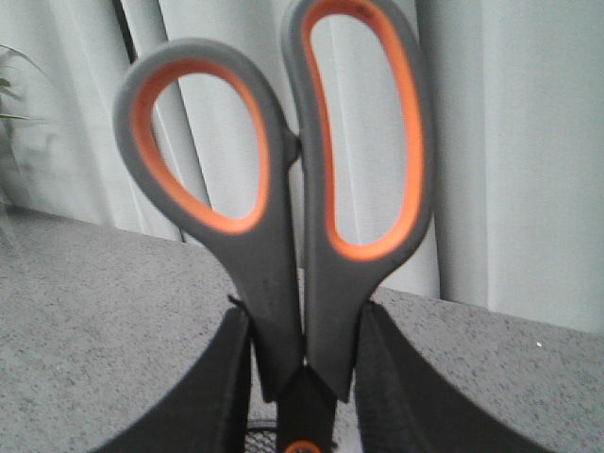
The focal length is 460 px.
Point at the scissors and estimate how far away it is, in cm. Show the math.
Position in the image: (252, 244)
Edge pixels: (214, 254), (430, 125)
Span in pixels = sqrt((430 - 214)^2 + (254 - 125)^2) = 252 px
Real span: about 6.1 cm
Depth = focal length * real span / span in pixels = 460 * 6.1 / 252 = 11.1 cm
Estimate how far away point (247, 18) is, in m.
0.427
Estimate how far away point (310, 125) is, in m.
0.110
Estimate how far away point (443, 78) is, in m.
0.359
